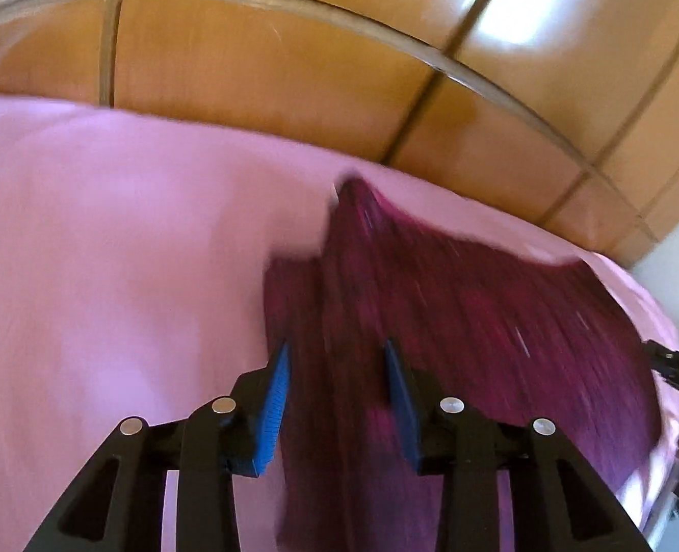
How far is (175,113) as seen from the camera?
321mm

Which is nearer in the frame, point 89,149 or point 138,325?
point 138,325

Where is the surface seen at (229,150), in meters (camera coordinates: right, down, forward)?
(-0.114, -0.129, 0.292)

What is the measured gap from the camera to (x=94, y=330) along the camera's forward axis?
0.146 m

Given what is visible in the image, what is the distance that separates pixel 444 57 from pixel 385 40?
0.079m

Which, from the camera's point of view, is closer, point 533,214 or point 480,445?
point 480,445

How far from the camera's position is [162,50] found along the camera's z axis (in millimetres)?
249

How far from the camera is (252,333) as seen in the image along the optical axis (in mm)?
189

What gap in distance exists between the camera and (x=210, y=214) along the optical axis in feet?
0.778

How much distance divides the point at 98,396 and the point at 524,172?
61.9cm

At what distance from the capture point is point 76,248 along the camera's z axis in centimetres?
16.9

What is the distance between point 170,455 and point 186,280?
15.3 centimetres

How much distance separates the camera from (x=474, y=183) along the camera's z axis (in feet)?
1.566

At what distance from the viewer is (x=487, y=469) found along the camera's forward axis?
5.3 cm

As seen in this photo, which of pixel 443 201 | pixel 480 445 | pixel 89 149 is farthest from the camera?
pixel 443 201

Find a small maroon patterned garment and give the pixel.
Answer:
(466, 316)

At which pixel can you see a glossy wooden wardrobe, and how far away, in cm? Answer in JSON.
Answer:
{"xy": [288, 56], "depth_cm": 29.3}

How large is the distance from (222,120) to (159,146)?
0.372 feet

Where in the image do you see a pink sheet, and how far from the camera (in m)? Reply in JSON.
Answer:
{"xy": [83, 261], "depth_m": 0.167}

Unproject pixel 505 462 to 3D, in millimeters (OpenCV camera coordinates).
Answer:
(43, 48, 62)
